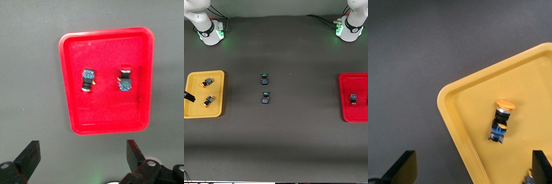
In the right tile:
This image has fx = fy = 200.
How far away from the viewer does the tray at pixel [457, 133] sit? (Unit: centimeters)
Its depth is about 40.0 centimeters.

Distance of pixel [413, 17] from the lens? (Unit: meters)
Approximately 0.416 meters.

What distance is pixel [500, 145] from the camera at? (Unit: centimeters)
The camera is 41.7 centimeters from pixel [500, 145].

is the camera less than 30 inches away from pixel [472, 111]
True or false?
True.

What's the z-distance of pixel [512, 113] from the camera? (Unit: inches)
Pixel [512, 113] sits about 15.8 inches away.

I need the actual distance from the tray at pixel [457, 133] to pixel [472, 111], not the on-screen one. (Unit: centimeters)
About 5.6 centimeters apart.

